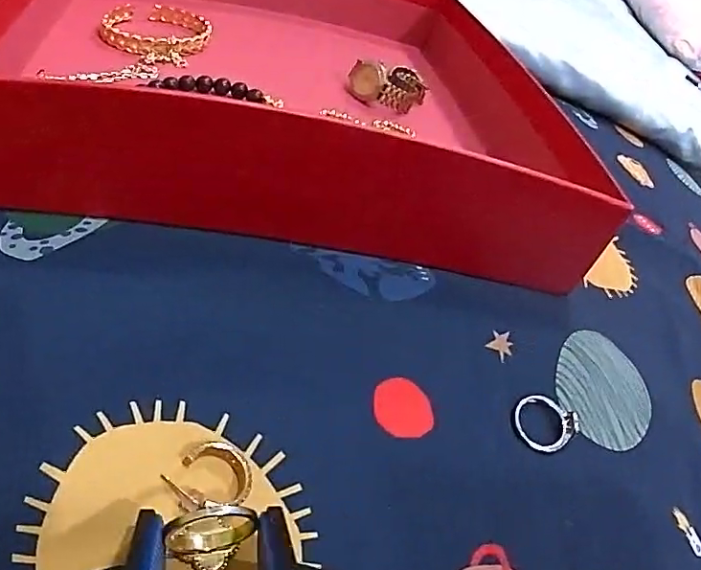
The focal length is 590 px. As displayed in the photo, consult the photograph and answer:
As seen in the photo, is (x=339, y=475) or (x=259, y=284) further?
(x=259, y=284)

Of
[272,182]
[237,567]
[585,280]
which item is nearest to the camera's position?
[237,567]

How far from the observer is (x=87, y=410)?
13.0 cm

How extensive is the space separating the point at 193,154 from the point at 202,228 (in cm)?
2.9

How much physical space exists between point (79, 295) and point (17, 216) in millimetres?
41

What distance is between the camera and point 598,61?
484 millimetres

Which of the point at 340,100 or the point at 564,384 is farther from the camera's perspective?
the point at 340,100

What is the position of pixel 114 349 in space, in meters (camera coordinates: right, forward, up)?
(-0.062, 0.145, -0.016)

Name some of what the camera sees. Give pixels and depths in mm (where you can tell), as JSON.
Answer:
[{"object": "gold hoop", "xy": [223, 469]}, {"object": "red tray", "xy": [266, 201], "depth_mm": 182}, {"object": "silver ring", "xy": [544, 423]}, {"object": "dark bead bracelet", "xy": [209, 86]}, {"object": "gold ring", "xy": [204, 538]}, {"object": "gold watch", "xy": [386, 83], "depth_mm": 290}]

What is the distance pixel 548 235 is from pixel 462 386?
6.8 centimetres

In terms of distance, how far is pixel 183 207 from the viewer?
7.04 inches

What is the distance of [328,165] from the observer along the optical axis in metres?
0.17

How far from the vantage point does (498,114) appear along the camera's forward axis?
30.0cm

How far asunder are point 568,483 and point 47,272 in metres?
0.17

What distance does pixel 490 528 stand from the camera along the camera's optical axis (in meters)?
0.15

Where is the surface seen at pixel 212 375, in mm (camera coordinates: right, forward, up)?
(-36, 151, -24)

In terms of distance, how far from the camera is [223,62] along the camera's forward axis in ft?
0.93

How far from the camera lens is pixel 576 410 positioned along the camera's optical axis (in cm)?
19.7
